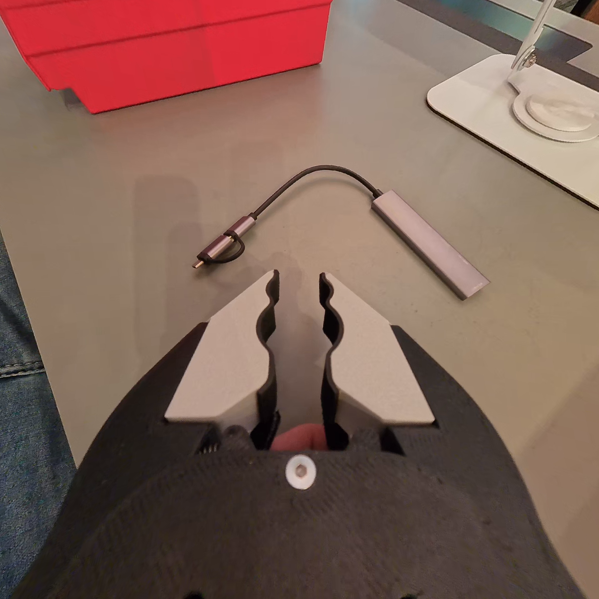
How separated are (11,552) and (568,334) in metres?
0.371

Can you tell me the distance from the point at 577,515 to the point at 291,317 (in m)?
0.184

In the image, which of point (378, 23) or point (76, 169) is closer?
point (76, 169)

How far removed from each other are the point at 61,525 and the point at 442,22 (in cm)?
58.7

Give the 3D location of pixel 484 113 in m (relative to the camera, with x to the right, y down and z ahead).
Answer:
(0.194, -0.195, 0.264)

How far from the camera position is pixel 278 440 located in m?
0.141

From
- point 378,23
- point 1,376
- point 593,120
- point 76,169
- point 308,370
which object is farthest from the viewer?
point 378,23

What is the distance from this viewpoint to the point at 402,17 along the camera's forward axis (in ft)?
1.186

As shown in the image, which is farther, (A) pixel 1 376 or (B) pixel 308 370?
(A) pixel 1 376

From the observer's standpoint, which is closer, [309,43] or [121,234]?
[121,234]

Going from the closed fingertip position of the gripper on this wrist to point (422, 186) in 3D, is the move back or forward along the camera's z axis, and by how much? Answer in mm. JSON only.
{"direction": "forward", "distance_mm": 73}

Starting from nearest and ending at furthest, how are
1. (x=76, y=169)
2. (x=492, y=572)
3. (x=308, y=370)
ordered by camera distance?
1. (x=492, y=572)
2. (x=308, y=370)
3. (x=76, y=169)

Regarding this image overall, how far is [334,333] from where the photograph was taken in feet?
0.335

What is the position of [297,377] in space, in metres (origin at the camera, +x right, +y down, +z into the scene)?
(-0.001, 0.048, 0.157)

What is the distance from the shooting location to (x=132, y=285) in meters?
0.181

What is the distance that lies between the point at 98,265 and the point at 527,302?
12.34 inches

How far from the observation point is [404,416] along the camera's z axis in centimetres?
6.4

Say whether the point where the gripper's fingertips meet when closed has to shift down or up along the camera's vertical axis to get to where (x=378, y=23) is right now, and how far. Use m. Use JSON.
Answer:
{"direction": "up", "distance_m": 0.372}

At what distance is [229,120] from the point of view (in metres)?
0.260

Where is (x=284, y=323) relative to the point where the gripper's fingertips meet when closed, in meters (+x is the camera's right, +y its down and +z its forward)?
(-0.010, 0.031, 0.018)

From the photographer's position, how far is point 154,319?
170 millimetres

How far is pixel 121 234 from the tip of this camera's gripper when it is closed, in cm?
15.3

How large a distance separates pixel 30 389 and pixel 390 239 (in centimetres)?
29.6

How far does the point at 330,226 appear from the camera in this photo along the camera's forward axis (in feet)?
0.674

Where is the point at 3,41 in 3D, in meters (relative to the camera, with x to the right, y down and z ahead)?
(-0.373, -0.326, 0.317)

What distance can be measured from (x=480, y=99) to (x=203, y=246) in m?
0.334

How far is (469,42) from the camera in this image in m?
0.334
